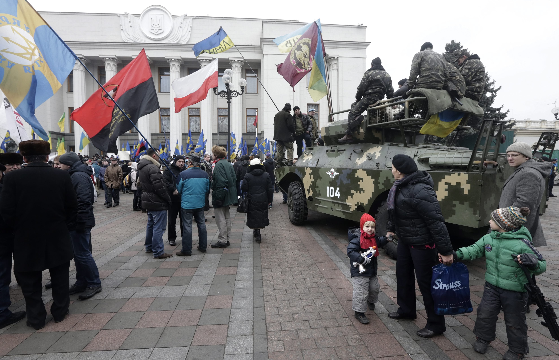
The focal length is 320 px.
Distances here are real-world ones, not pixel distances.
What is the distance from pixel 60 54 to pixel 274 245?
4.98 m

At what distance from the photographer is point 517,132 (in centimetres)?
4130

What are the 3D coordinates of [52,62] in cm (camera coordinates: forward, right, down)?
(490, -348, -180)

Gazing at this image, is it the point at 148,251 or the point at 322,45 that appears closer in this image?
the point at 148,251

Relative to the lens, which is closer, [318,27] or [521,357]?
[521,357]

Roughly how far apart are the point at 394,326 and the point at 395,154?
3.24 metres

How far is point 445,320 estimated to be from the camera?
3468 millimetres

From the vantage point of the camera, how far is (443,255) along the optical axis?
301 centimetres

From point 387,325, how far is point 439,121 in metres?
3.39

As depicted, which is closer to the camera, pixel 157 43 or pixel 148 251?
pixel 148 251

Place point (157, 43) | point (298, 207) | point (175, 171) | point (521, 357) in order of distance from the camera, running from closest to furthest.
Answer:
point (521, 357) < point (175, 171) < point (298, 207) < point (157, 43)

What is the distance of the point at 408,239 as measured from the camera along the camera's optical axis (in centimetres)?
321

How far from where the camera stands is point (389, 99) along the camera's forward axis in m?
5.84

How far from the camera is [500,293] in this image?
2.80 meters

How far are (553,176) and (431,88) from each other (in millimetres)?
12985

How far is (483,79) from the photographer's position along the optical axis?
5552 mm

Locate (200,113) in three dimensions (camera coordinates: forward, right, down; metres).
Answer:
(34.99, -8.72, -7.27)

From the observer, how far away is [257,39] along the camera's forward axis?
3533 centimetres

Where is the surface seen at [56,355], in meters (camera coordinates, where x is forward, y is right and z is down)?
(2.91, -2.04, 1.60)

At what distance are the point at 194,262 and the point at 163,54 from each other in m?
33.3

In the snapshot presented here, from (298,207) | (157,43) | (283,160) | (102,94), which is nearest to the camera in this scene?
(102,94)

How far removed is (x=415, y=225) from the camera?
3149mm

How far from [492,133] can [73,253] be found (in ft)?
18.0
